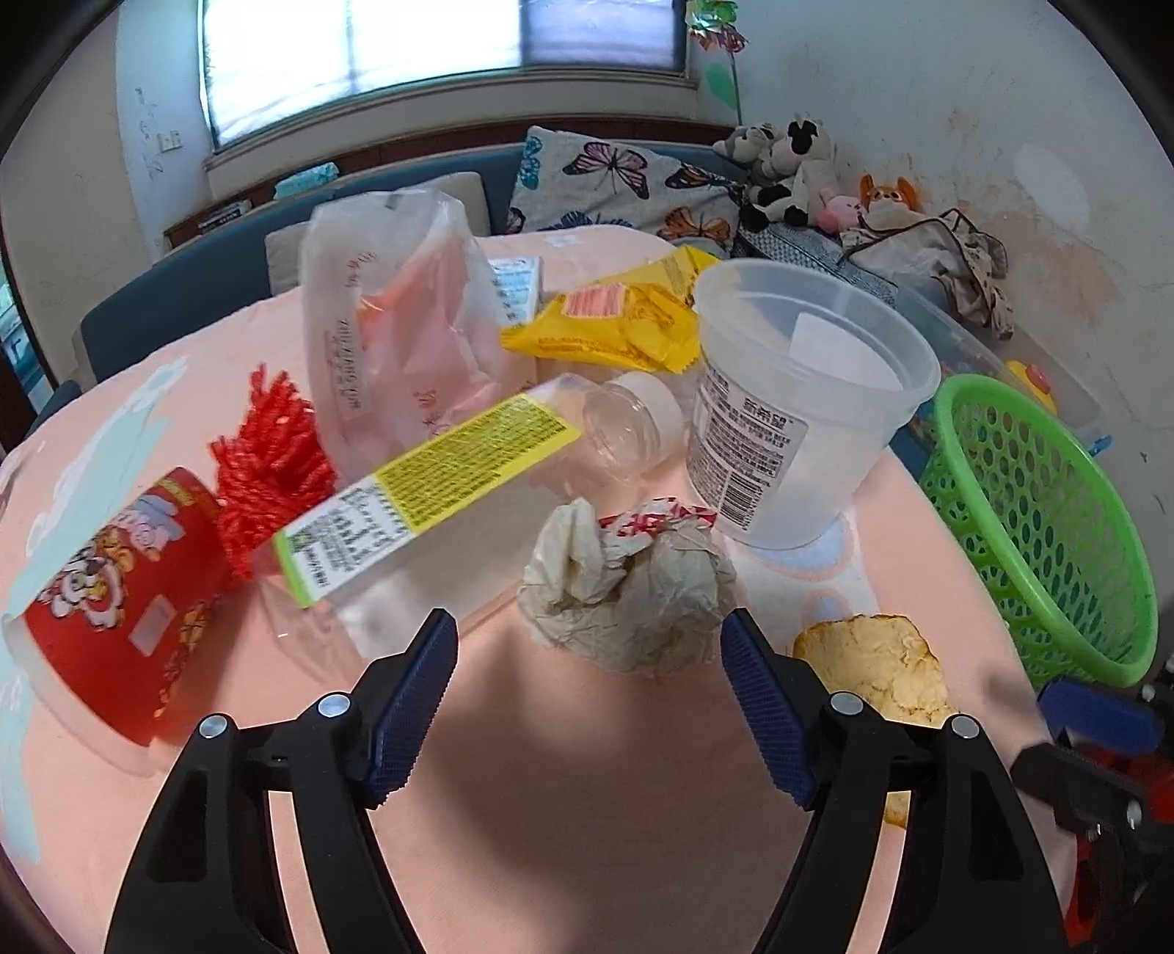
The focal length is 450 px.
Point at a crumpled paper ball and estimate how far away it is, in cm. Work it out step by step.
Position in the image: (630, 595)
Edge pixels: (626, 511), (626, 673)
Apparent size = 673 − 511 = 162 px
Real size ≈ 4.9 cm
Distance = focal length × real size ÷ apparent size = 450 × 4.9 ÷ 162 = 13.6 cm
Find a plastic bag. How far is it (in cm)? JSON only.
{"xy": [396, 323], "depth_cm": 15.1}
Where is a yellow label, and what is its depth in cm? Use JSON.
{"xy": [439, 483], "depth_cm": 12.7}
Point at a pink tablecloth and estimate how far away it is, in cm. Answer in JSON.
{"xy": [587, 821], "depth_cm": 11.1}
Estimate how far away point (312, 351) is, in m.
0.129
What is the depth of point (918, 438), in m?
0.655
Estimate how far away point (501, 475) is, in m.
0.130
